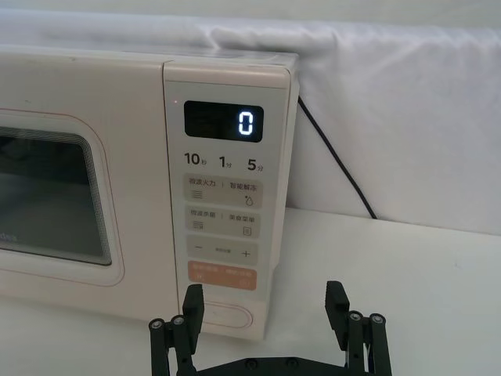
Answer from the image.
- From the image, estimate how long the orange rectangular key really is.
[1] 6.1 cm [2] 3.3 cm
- 1
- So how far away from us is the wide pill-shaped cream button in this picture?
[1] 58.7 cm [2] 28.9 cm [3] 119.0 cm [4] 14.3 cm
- 2
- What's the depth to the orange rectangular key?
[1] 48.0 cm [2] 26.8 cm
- 2
